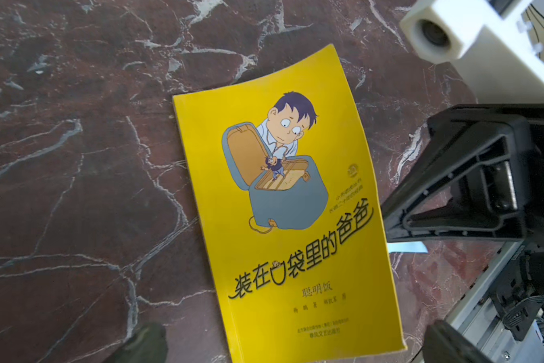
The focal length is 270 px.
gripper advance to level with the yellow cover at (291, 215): 10.4 centimeters
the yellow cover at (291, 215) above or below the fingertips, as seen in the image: above
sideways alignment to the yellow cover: 0.2 centimeters to the left
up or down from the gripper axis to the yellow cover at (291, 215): down
